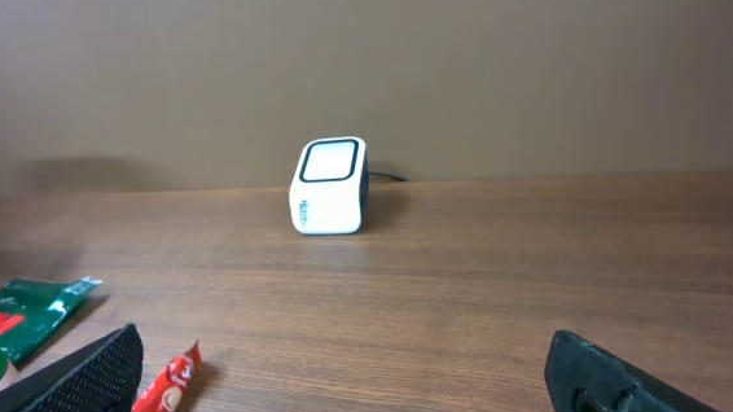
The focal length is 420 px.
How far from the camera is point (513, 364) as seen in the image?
32.1 cm

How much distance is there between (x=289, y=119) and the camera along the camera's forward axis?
64.2 centimetres

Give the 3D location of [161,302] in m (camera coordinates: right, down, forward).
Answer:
(-0.223, 0.105, 0.445)

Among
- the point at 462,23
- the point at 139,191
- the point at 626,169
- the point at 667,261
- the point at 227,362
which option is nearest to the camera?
the point at 227,362

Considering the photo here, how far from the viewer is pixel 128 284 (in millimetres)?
485

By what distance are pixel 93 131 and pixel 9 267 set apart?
0.275 metres

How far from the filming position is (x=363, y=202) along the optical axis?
1.733 ft

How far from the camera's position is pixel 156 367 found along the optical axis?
1.176 ft

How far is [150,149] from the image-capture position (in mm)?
719

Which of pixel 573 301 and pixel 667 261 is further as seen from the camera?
pixel 667 261

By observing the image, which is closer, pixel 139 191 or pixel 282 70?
pixel 282 70

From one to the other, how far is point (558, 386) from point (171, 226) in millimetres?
619

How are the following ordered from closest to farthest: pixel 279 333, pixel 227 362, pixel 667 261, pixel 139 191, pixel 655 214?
pixel 227 362
pixel 279 333
pixel 667 261
pixel 655 214
pixel 139 191

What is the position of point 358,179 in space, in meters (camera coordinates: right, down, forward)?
(-0.011, -0.033, 0.517)

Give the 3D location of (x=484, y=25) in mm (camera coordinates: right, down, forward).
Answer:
(149, -228, 530)

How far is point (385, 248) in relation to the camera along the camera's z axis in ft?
1.605

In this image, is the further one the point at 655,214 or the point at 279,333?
the point at 655,214

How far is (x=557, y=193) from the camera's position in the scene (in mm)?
554

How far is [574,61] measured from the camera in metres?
0.531

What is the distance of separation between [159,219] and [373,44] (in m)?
0.417

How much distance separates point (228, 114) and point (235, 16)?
0.150 m

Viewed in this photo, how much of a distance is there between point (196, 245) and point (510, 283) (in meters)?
0.391

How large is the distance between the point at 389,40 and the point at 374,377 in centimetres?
42.5
